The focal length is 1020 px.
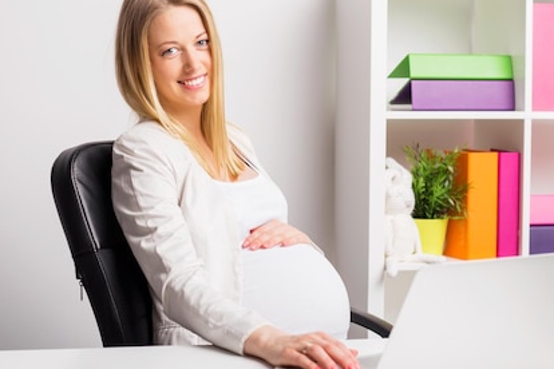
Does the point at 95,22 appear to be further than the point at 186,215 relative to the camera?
Yes

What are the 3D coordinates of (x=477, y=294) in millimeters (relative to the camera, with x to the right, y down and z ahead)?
(249, 138, 1272)

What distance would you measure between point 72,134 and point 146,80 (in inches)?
33.2

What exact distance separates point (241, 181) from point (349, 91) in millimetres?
742

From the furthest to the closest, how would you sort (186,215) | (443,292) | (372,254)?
(372,254) > (186,215) > (443,292)

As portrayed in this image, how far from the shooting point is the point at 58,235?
2923 mm

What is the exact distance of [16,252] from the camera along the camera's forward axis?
2.90 meters

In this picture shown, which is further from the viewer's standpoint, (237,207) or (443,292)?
(237,207)

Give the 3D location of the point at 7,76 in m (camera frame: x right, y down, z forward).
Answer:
(-0.74, -0.30, 2.83)

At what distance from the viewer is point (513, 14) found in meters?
2.83

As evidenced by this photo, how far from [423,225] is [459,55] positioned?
48 cm

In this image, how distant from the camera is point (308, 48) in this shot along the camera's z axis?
299 centimetres

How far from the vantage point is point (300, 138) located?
302cm

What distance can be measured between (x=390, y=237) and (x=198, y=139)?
2.37ft

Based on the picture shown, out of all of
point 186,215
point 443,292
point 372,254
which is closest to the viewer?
point 443,292

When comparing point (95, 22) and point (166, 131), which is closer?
point (166, 131)

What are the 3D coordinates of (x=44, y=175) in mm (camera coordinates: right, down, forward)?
(-652, -24, 2889)

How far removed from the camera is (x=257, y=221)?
2.19m

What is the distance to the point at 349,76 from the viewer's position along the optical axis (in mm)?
2854

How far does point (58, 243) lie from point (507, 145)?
131 centimetres

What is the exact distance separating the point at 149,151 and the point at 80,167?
0.44 feet

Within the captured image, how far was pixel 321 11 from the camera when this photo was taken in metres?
2.99

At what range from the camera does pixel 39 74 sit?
9.36 ft
